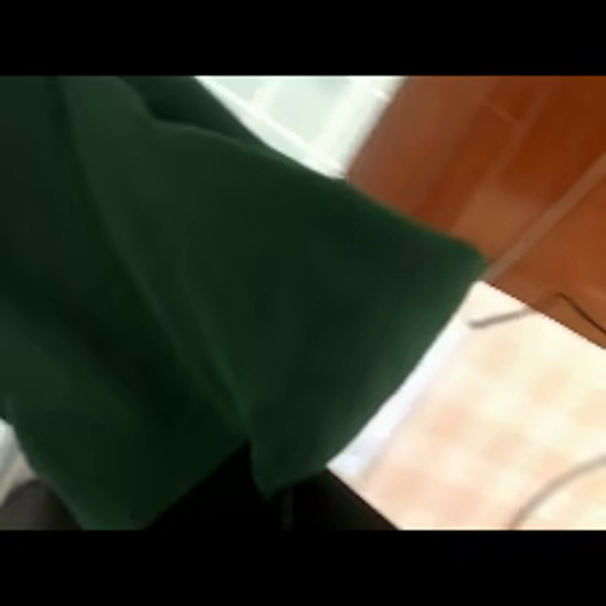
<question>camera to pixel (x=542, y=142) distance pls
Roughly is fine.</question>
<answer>From the lens, pixel (x=542, y=142) is about 20 inches away.</answer>
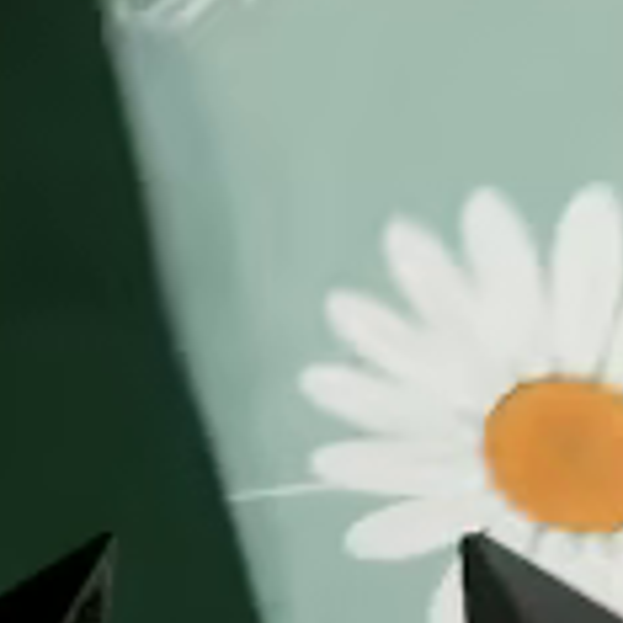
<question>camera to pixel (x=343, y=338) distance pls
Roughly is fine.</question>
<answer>From the lens, pixel (x=343, y=338) is about 10 inches away.</answer>
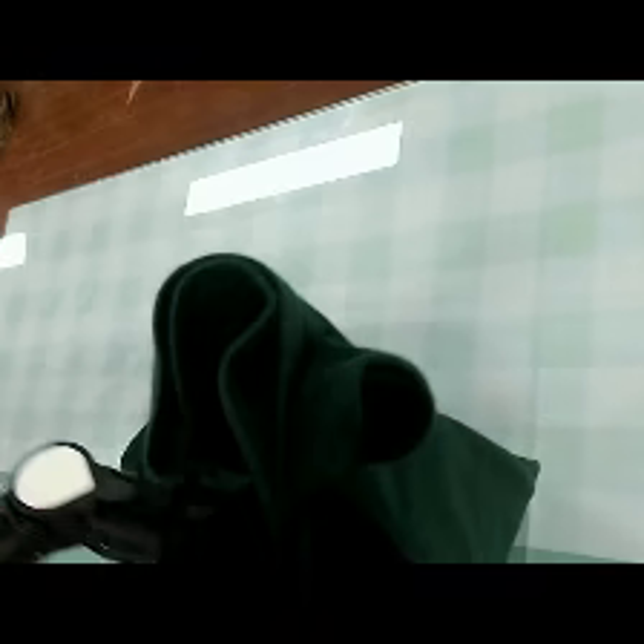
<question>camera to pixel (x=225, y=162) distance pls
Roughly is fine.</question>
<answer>From the lens, pixel (x=225, y=162) is about 27 inches away.</answer>
